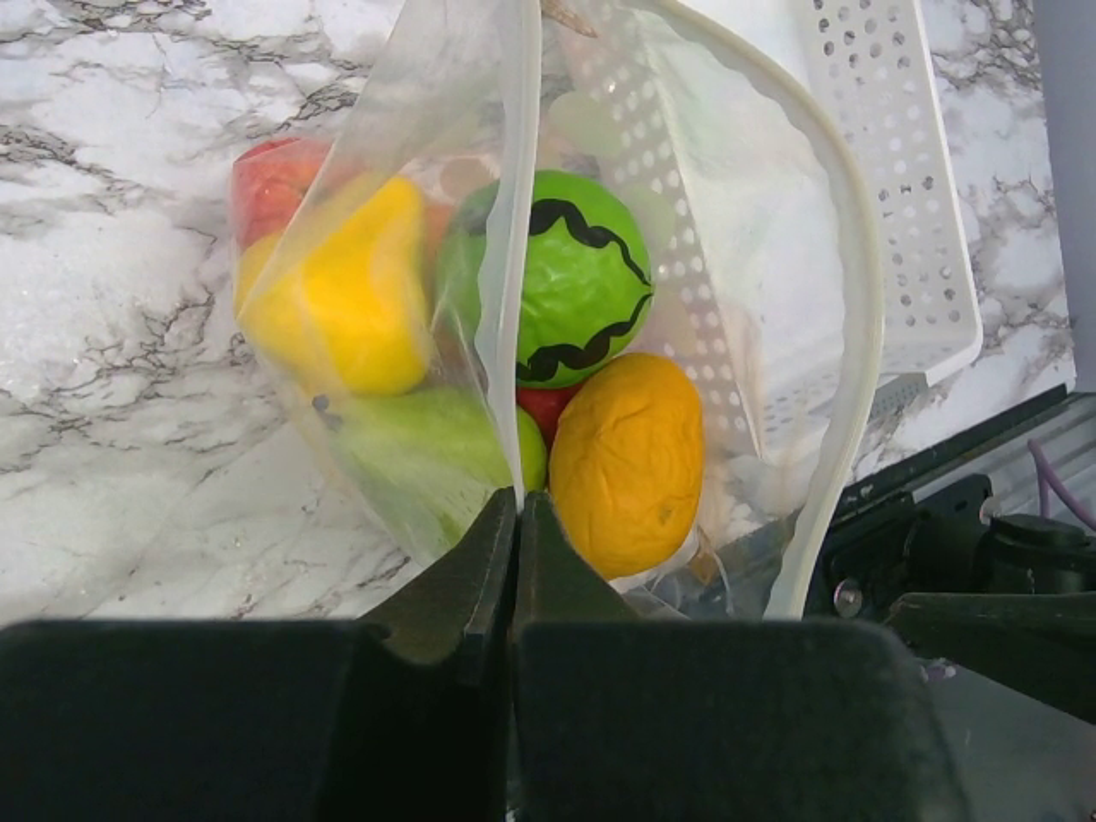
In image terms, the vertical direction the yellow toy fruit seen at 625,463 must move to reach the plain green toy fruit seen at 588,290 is up.
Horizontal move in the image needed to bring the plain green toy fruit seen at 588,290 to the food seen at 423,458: left.
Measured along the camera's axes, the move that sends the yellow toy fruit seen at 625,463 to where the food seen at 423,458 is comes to 6.9cm to the left, 0.2cm up and 0.5cm back.
